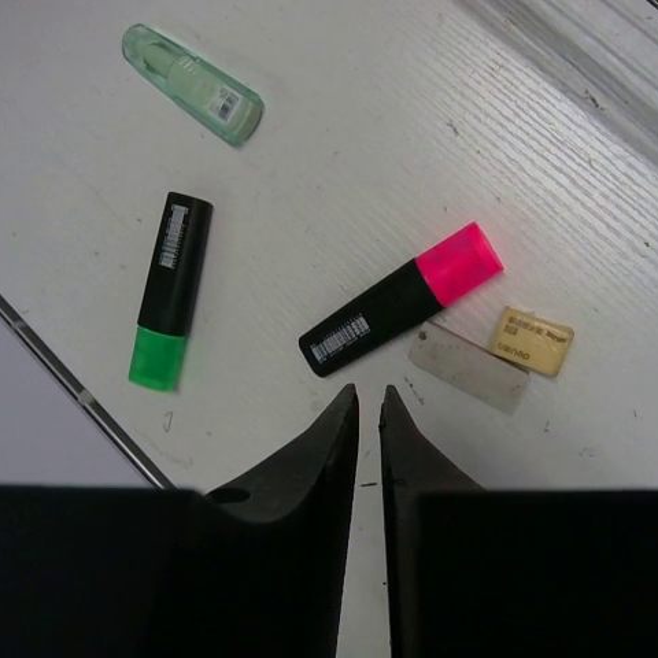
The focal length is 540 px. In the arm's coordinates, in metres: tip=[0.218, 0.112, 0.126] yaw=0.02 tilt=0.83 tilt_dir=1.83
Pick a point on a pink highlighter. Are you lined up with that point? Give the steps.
Pink highlighter: at (429, 281)
Where the gripper would land if lowered straight down: (435, 354)
Offset right in the picture ≈ -0.001 m
Offset up in the picture ≈ 0.033 m
Picture right, in the arm's axes = (cos(yaw), sin(yaw)) = (cos(0.02), sin(0.02)) = (1.000, 0.020)
Picture up, in the arm's axes = (-sin(yaw), cos(yaw)) = (-0.020, 1.000)
Move = offset right × picture right + offset up × picture up = -0.001 × (1.000, 0.020) + 0.033 × (-0.020, 1.000) = (-0.002, 0.033) m
Target = tip + move = (0.218, 0.112) + (-0.002, 0.033) = (0.216, 0.145) m
Length of the move = √((-0.002)² + 0.033²) = 0.033 m
Lined up (within 0.02 m)? 0.033 ≥ 0.02, so no
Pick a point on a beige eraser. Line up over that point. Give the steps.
Beige eraser: at (531, 342)
Where the gripper would land if lowered straight down: (435, 354)
Offset right in the picture ≈ 0.043 m
Offset up in the picture ≈ 0.007 m
Picture right, in the arm's axes = (cos(yaw), sin(yaw)) = (cos(0.02), sin(0.02)) = (1.000, 0.020)
Picture up, in the arm's axes = (-sin(yaw), cos(yaw)) = (-0.020, 1.000)
Move = offset right × picture right + offset up × picture up = 0.043 × (1.000, 0.020) + 0.007 × (-0.020, 1.000) = (0.043, 0.008) m
Target = tip + move = (0.218, 0.112) + (0.043, 0.008) = (0.261, 0.120) m
Length of the move = √(0.043² + 0.008²) = 0.044 m
Already lined up (within 0.02 m)? 0.044 ≥ 0.02, so no
